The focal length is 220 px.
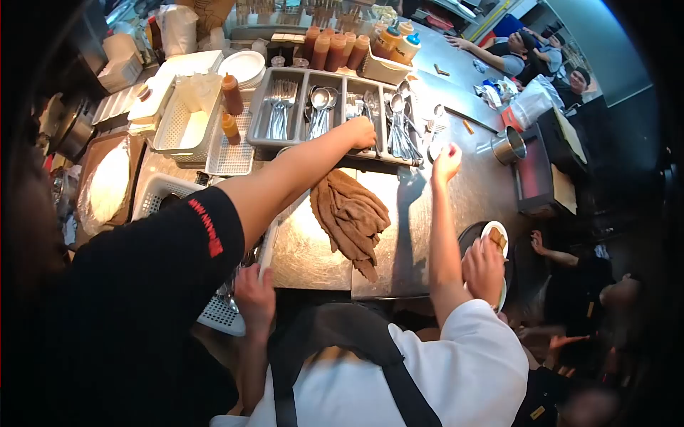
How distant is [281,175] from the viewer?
28.4 cm

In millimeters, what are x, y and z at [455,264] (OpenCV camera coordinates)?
(235, 97, 426)

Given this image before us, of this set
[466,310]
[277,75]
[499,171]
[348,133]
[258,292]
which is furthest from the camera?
[499,171]

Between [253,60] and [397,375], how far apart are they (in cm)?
81.3

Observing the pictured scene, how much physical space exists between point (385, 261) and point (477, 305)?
361mm

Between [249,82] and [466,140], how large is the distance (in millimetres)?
911

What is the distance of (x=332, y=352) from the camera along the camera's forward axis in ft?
0.939

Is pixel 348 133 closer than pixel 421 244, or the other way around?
pixel 348 133

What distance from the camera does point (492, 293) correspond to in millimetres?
374

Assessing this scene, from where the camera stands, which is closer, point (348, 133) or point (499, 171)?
point (348, 133)

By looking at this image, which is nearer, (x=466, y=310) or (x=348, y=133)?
(x=466, y=310)

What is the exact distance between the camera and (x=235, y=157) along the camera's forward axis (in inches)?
21.83

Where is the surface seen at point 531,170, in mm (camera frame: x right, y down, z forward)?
(903, -241, 758)

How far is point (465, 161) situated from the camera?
0.780m

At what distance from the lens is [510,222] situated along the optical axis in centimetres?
81.0

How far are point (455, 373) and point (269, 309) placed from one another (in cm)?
33.8

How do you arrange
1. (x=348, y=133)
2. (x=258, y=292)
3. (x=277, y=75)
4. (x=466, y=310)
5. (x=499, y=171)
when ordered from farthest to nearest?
(x=499, y=171) → (x=277, y=75) → (x=348, y=133) → (x=258, y=292) → (x=466, y=310)

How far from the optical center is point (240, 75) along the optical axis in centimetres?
50.6

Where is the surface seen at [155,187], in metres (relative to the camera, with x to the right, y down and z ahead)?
(-0.497, -0.085, 0.404)

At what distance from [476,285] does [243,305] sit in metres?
0.477

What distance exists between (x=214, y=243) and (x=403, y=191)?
1.922 ft

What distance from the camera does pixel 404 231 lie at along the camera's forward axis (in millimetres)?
667

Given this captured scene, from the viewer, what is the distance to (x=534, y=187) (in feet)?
2.450
